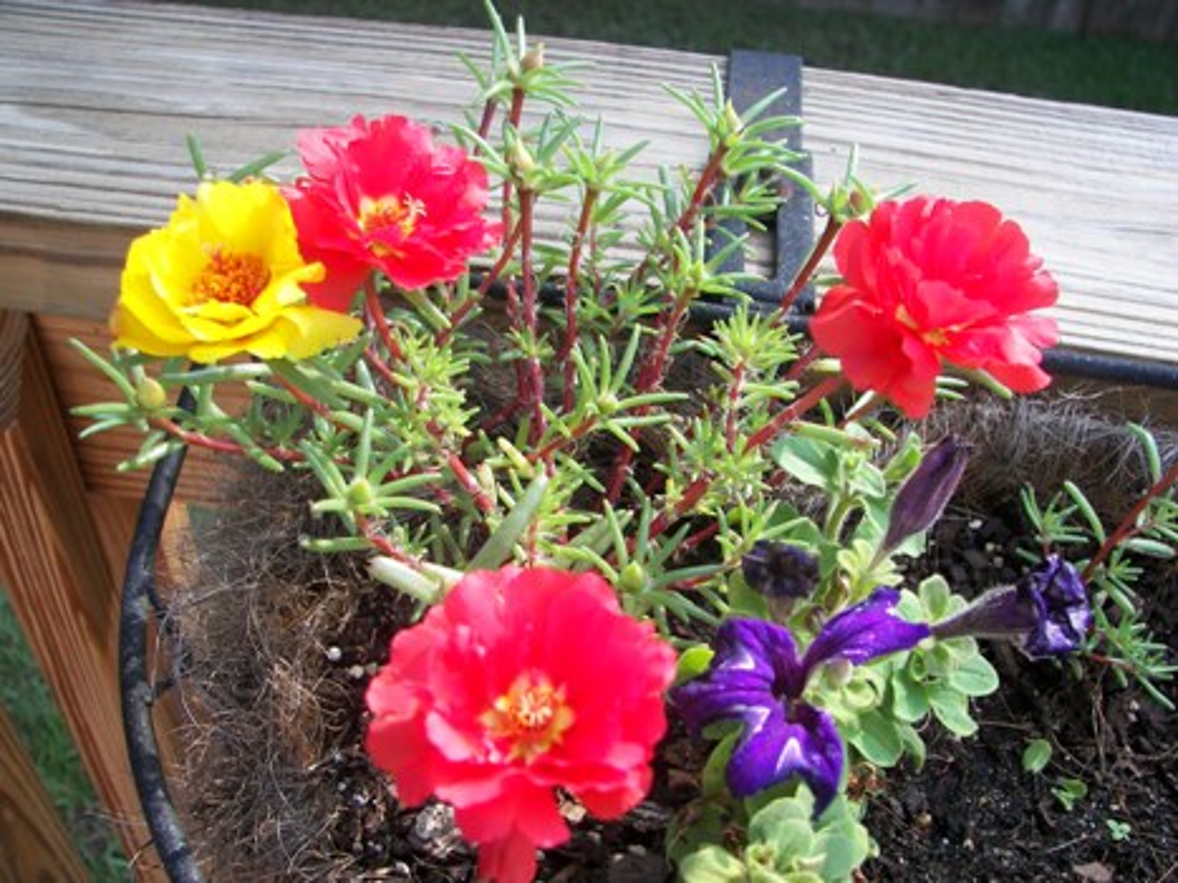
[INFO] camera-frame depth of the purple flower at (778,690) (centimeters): 46.7
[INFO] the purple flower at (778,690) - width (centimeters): 5.4
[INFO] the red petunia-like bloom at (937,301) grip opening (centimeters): 5.3
